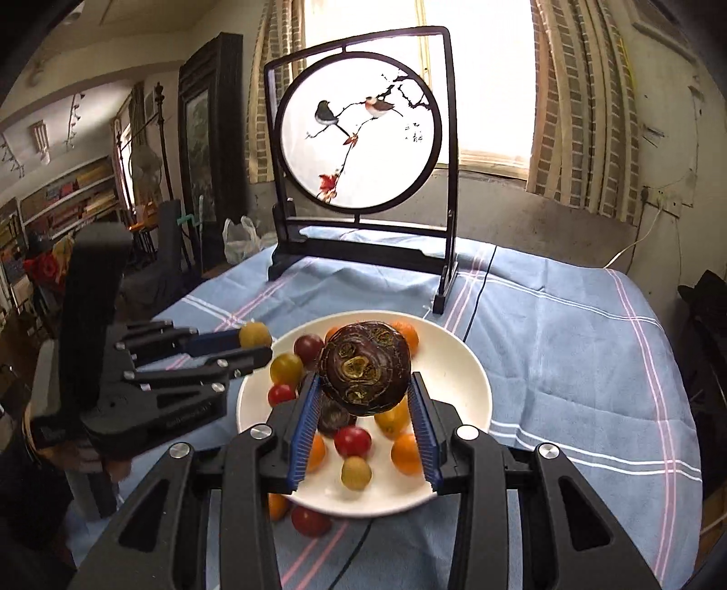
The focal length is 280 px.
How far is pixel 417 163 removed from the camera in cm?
39.5

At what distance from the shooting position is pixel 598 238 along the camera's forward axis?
2.512ft

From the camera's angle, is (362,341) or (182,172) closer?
(362,341)

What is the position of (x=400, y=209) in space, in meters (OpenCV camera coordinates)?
(0.153, -0.434, 1.161)

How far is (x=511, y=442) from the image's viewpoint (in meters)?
0.23

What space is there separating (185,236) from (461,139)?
1983 mm

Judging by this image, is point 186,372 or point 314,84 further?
point 314,84

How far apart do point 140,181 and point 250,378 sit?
250.1 centimetres

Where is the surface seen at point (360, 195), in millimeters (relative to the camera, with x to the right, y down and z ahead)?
(-9, -197, 457)

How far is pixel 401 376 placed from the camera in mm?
114

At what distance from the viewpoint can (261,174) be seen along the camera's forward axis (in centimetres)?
110.1

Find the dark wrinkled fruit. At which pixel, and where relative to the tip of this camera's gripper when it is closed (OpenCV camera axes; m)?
[366, 368], offset (-0.001, -0.012, -0.015)

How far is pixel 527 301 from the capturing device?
1.403 feet

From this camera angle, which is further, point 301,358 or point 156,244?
point 156,244

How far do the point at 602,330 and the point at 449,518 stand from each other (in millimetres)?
385

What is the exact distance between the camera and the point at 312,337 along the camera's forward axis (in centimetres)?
31.9

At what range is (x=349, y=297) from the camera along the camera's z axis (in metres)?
0.48

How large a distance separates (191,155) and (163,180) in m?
0.59
